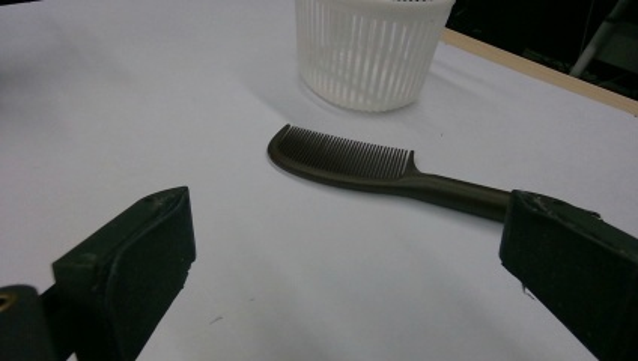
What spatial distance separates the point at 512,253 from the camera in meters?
0.09

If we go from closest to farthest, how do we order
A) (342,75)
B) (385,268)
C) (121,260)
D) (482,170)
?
(121,260) → (385,268) → (482,170) → (342,75)

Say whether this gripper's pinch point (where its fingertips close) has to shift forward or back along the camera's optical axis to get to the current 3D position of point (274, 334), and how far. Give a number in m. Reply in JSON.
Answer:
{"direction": "forward", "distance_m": 0.044}

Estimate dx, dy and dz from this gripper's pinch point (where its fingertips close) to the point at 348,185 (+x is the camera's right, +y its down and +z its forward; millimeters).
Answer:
(11, -3, 108)

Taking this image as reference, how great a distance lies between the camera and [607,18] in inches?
46.55

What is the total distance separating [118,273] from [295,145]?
7.74 inches

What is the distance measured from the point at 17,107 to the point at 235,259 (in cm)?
25.0

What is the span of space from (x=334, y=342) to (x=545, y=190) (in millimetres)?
184

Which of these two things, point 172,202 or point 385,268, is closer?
point 172,202

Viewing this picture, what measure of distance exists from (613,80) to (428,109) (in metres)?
1.68

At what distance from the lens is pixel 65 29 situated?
0.38 metres

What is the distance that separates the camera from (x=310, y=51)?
276 mm

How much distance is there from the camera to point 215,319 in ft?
0.53

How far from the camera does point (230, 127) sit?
26.8 cm

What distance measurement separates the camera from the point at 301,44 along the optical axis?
11.30 inches

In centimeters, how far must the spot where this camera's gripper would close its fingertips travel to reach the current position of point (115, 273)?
7.2

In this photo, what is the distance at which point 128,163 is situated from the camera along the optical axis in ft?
0.77

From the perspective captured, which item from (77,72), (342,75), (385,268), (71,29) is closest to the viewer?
(385,268)

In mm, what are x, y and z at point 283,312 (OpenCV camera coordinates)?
(-17, 67, 164)

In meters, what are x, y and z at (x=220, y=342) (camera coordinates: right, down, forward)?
(-0.046, 0.076, 0.153)

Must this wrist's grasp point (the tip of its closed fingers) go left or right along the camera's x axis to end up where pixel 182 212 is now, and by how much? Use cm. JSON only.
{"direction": "left", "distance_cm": 4.2}

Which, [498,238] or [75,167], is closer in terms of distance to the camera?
[498,238]

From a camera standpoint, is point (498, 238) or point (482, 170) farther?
point (482, 170)

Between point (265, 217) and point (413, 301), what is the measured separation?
0.10 meters

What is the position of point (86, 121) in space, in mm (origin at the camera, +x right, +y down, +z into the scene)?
(-190, -48, 266)

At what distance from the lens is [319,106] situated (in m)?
0.29

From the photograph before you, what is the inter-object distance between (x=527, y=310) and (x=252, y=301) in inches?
5.63
